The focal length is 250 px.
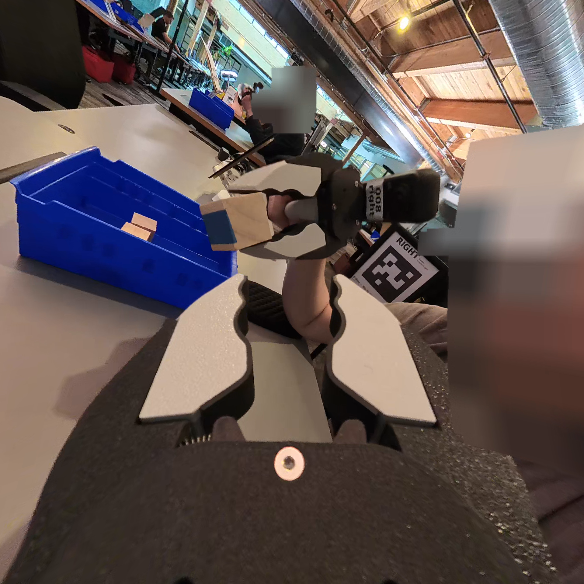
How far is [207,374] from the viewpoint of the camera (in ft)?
0.23

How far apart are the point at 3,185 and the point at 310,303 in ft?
1.68

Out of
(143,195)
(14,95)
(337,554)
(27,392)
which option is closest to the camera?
(337,554)

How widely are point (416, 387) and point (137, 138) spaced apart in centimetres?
120.0

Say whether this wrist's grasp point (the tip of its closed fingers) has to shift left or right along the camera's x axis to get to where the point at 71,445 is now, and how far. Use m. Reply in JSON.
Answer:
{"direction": "left", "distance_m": 0.049}

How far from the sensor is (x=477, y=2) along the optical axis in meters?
2.91

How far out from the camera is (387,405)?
0.07 metres

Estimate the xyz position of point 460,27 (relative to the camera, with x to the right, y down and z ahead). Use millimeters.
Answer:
(2325, -3642, 3378)

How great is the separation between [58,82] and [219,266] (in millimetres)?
1224

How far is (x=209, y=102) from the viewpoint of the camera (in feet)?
5.47

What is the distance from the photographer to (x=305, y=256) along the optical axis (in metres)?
0.24

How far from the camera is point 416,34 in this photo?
4121mm

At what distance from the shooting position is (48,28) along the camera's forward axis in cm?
91.6

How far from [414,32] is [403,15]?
1.058 ft

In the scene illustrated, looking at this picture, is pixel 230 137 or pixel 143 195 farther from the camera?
pixel 230 137

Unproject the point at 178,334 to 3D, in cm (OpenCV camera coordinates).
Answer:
(-4.0, 1.5, 8.6)

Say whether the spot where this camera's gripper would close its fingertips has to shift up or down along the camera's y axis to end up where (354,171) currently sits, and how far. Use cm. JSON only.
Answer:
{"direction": "up", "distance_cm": 12.0}

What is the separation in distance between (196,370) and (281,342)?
1.455ft

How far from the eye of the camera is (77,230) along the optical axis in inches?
11.55

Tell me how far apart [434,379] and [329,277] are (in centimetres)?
335.7

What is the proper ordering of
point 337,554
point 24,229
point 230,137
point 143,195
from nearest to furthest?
1. point 337,554
2. point 24,229
3. point 143,195
4. point 230,137

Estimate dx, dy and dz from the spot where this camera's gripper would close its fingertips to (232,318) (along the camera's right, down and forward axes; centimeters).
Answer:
(-2.2, 1.8, -5.0)

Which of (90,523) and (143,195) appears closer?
(90,523)

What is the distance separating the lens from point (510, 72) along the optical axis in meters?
3.31

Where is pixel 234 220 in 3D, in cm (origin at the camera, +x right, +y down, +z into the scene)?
(-4.4, -5.4, 18.4)

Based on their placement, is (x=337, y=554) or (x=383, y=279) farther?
(x=383, y=279)

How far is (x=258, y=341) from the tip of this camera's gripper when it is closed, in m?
0.34
